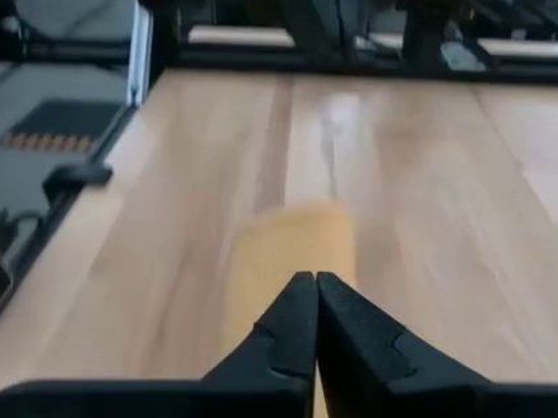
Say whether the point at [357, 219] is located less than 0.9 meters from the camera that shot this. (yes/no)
yes
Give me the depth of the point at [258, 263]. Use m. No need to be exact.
Roughly 0.27 meters from the viewpoint.
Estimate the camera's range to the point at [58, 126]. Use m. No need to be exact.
Close to 2.09 meters.
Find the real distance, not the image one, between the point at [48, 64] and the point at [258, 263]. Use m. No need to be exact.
Looks like 0.56 meters.
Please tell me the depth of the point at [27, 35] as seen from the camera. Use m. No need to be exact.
I'd estimate 0.64 meters.
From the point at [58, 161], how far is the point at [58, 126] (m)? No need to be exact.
Somewhere around 0.31 meters.
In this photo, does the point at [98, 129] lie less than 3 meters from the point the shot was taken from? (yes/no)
yes
